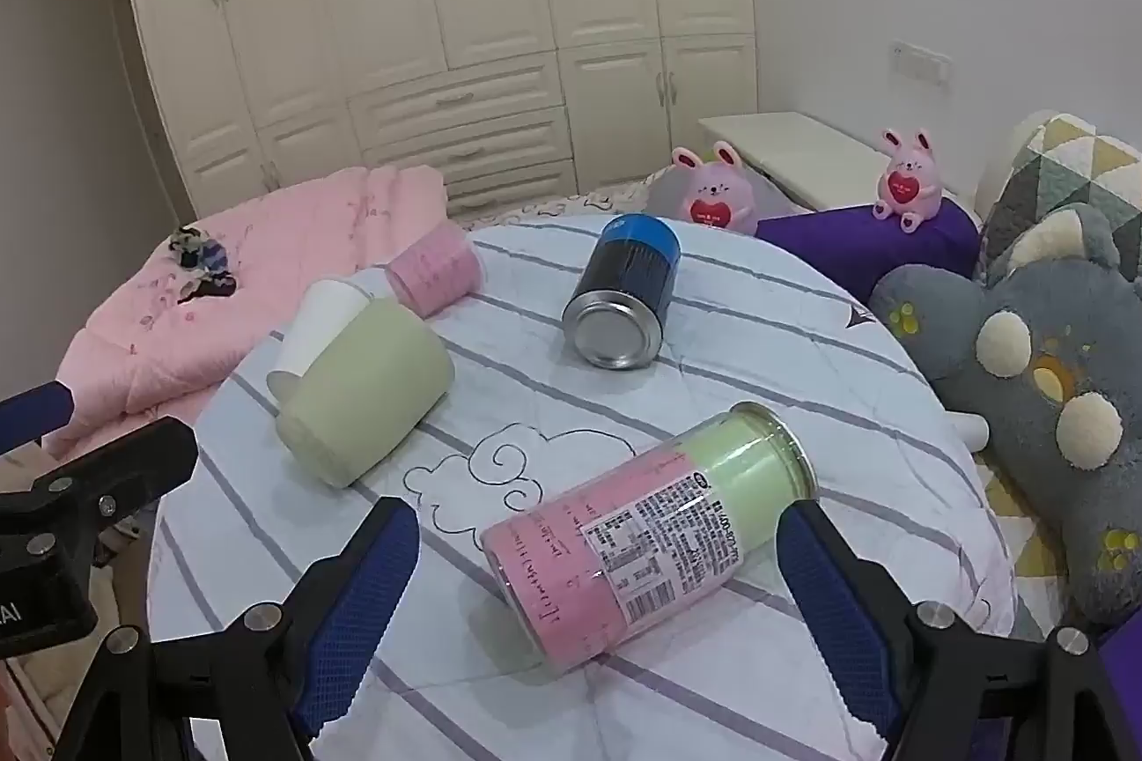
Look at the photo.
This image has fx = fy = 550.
1. From this photo, how wide is the blue can @ column 616, row 312?
5.9 cm
2. Need the farther of the white paper cup @ column 333, row 304 and the light green cup @ column 386, row 371 from the camera.
the white paper cup
3. I'm wondering how far the blue can @ column 616, row 312 is from the light green cup @ column 386, row 371.
14.1 cm
